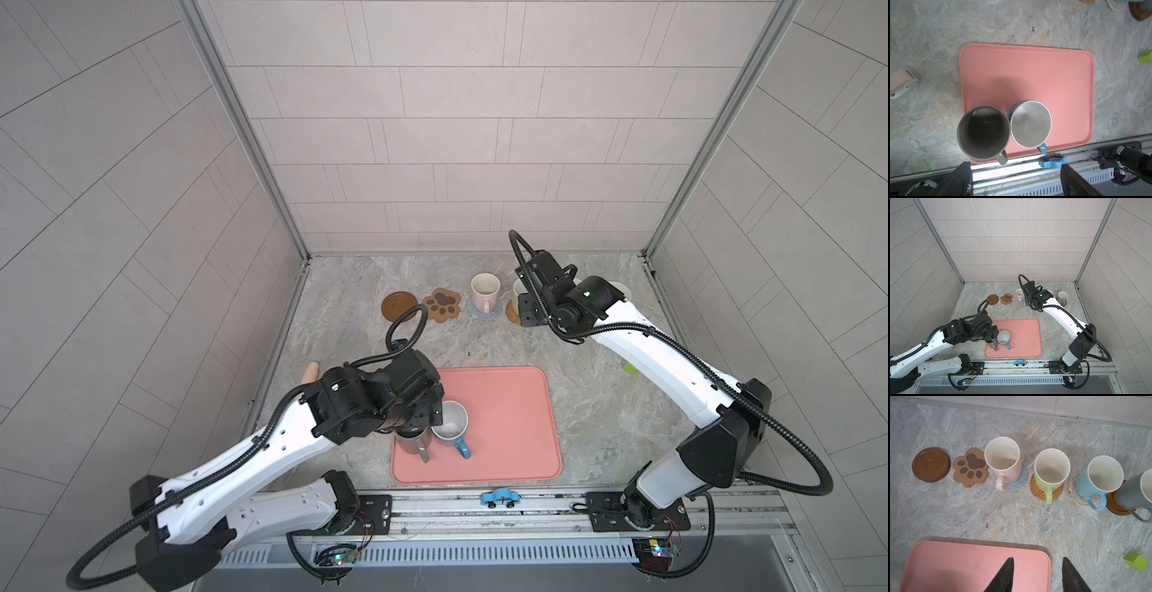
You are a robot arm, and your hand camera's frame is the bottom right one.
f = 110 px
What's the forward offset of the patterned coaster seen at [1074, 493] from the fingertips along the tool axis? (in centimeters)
For the fingertips to be even with the patterned coaster seen at [1074, 493], the arm must advance 26 cm.

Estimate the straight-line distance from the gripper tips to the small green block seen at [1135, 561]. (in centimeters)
The distance separating the small green block seen at [1135, 561] from the fingertips is 35 cm.

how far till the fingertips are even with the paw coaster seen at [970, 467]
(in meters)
The axial distance from the jaws to the paw coaster seen at [970, 467] is 0.31 m.

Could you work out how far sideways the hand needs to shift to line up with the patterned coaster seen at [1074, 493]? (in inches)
To be in line with the patterned coaster seen at [1074, 493], the fingertips should slide 5 in to the right.

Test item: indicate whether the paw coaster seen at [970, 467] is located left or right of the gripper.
Aligning the TCP with the paw coaster seen at [970, 467] requires a shift to the left.

